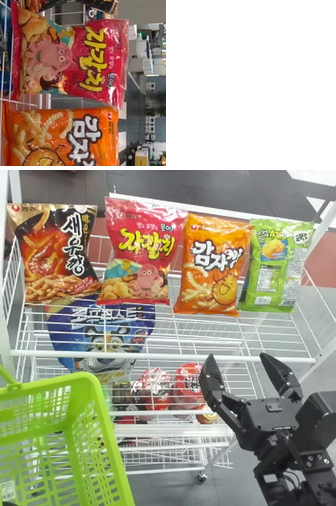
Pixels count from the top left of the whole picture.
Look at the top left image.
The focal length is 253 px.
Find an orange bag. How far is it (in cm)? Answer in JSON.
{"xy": [62, 149], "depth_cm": 43.8}
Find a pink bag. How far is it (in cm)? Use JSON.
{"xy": [71, 62], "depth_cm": 44.5}
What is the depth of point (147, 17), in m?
2.13
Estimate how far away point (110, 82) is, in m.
0.48
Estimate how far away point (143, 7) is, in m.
1.98
